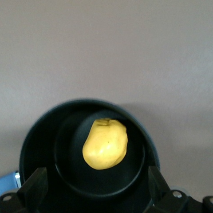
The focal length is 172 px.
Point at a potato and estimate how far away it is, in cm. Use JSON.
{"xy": [104, 144], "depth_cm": 21.0}
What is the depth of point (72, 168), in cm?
28.6
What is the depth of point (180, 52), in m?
0.272
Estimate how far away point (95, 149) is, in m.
0.211
